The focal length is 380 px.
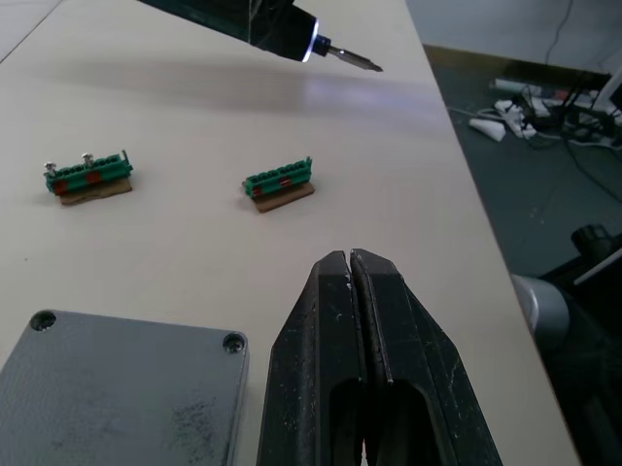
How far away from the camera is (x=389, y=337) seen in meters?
0.063

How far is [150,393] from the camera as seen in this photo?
118 millimetres

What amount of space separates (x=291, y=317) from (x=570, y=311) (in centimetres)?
37.3

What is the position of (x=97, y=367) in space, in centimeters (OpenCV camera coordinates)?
(-6.9, 4.3, 12.1)

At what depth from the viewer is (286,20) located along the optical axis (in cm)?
28.8

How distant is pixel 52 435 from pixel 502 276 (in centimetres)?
25.2

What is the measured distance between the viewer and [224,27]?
11.39 inches

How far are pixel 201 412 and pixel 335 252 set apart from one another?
70mm

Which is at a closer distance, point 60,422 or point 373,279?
point 373,279

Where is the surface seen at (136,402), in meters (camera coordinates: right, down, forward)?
(-0.054, 0.052, 0.116)

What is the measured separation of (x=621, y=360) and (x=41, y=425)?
0.357m

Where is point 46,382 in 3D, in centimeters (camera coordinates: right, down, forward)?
(-8.2, 4.7, 11.6)

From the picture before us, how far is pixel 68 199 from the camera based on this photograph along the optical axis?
9.24 inches

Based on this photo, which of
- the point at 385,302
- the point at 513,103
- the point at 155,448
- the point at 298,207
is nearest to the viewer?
the point at 385,302

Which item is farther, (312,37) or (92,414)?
(312,37)

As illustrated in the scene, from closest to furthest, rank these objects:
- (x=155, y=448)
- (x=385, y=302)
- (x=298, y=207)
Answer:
(x=385, y=302) → (x=155, y=448) → (x=298, y=207)

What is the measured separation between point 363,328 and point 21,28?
0.456 m

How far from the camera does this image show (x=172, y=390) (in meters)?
0.120

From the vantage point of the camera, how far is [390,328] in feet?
0.213

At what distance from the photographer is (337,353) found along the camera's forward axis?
2.38 inches

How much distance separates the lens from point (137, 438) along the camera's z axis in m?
0.110

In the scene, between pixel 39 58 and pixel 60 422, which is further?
pixel 39 58
